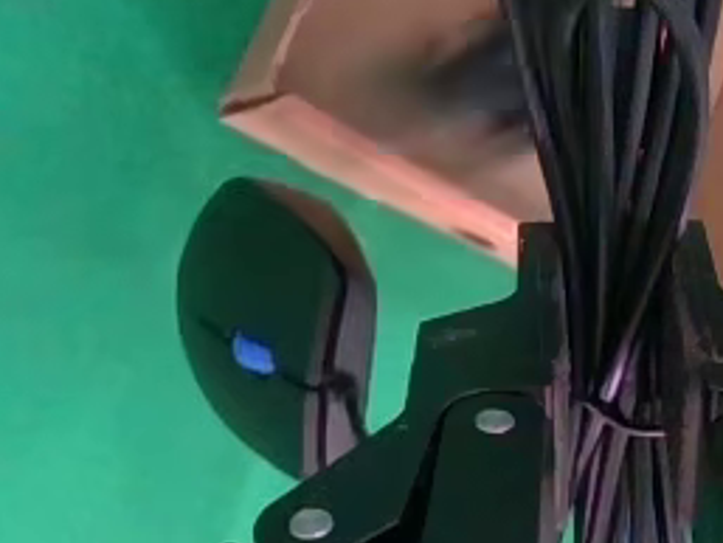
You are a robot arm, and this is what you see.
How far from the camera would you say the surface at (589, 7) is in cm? 13.8
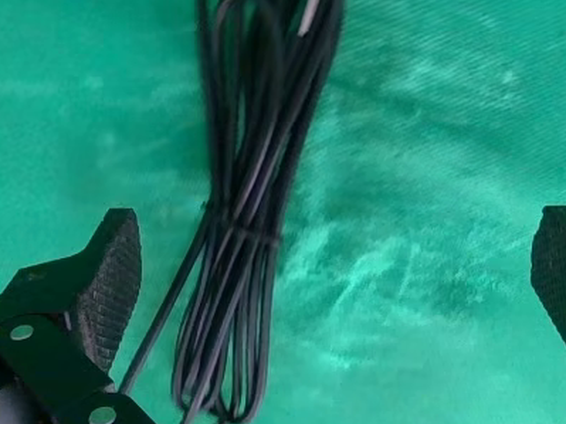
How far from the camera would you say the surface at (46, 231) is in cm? 16.7
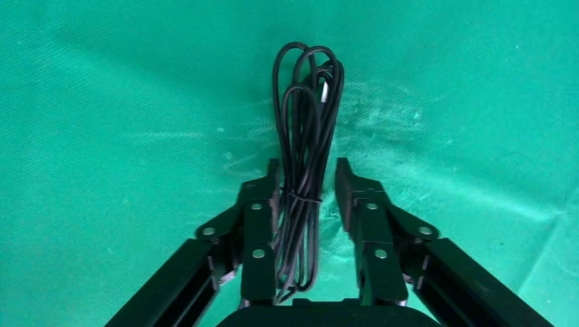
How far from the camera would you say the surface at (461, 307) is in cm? 7.6
